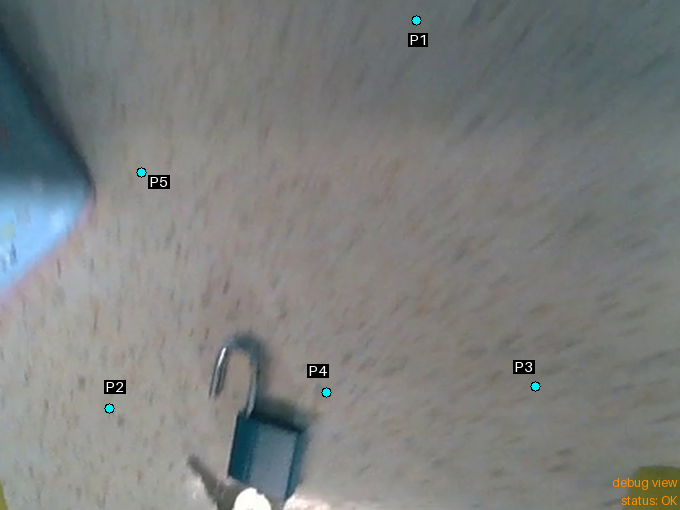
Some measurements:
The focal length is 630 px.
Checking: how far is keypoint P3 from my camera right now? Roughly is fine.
19 cm
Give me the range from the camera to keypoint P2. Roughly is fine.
25 cm
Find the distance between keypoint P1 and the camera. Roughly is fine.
20 cm
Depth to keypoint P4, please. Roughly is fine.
22 cm
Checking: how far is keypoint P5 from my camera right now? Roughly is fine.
24 cm
